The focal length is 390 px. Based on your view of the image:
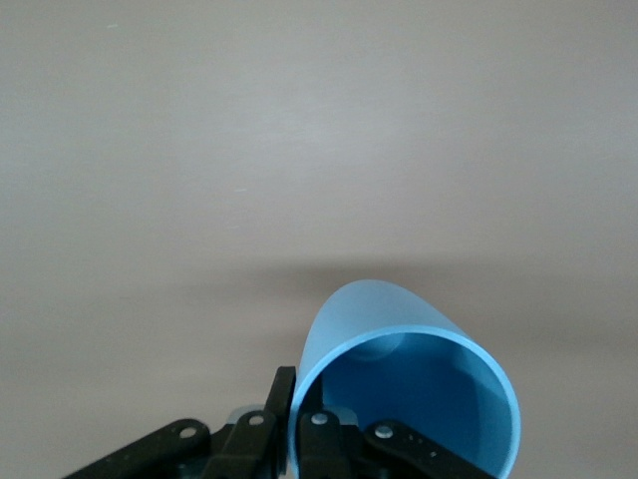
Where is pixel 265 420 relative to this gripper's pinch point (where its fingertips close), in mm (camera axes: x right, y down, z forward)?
(-7, -8, -47)

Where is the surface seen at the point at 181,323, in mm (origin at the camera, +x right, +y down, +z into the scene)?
(-130, 74, 358)

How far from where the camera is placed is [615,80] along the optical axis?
0.320 metres

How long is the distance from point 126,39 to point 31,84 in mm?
93

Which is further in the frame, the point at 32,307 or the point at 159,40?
the point at 32,307

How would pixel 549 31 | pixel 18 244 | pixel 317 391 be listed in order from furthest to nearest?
1. pixel 18 244
2. pixel 549 31
3. pixel 317 391

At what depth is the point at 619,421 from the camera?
358 millimetres

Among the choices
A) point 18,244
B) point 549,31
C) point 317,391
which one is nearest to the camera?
point 317,391

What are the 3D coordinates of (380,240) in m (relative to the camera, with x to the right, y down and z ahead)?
(0.052, -0.003, 0.343)

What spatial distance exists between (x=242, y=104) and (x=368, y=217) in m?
0.146

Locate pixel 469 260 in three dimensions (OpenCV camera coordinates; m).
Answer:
(0.131, 0.015, 0.343)

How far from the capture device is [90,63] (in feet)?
1.082

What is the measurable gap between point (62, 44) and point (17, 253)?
0.626 ft

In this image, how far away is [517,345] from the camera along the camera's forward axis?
35.2 cm

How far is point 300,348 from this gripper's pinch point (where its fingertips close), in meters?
0.197

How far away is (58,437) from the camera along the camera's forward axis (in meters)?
0.376

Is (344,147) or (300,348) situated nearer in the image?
(344,147)

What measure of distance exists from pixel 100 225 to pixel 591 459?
0.508 metres

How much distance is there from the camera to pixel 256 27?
322 mm

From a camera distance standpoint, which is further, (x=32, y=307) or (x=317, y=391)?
(x=32, y=307)

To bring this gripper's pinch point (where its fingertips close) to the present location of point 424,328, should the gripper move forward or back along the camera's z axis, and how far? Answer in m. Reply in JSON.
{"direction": "back", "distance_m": 0.034}

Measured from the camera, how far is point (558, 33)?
31.6 cm

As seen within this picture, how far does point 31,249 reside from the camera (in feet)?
1.156

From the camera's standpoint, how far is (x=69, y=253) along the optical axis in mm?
352

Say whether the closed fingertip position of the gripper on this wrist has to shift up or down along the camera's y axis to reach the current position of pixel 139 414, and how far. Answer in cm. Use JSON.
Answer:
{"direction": "down", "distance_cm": 10.3}

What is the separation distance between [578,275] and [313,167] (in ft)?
0.837

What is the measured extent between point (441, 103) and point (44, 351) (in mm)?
429
